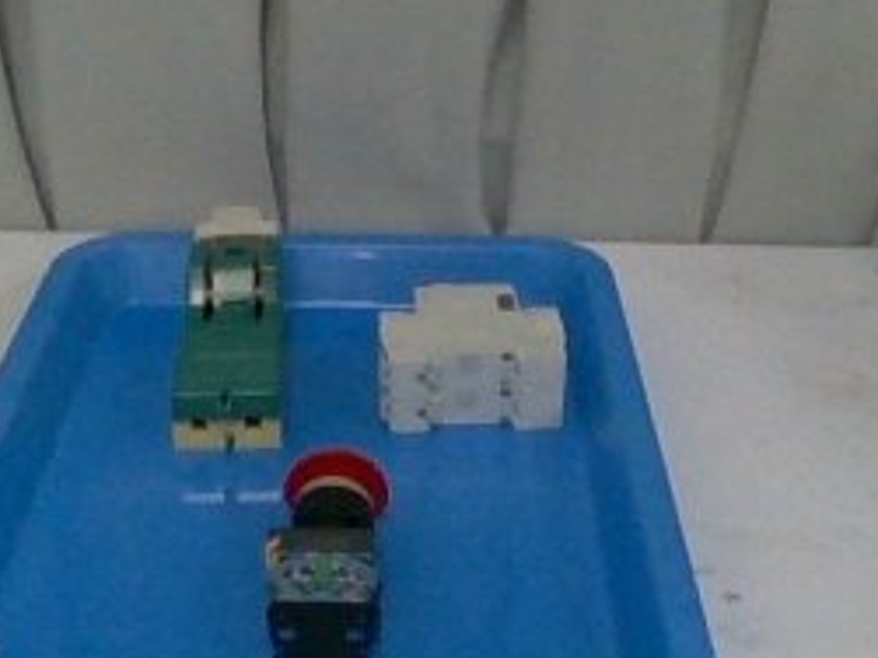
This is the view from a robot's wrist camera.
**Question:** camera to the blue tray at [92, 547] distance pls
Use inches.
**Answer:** About 20.7 in.

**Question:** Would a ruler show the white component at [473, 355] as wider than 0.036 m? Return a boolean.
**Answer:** True

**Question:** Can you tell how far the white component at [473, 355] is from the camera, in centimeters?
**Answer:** About 58.0 cm.

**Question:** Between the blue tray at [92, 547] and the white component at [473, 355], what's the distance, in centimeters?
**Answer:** About 17.1 cm.

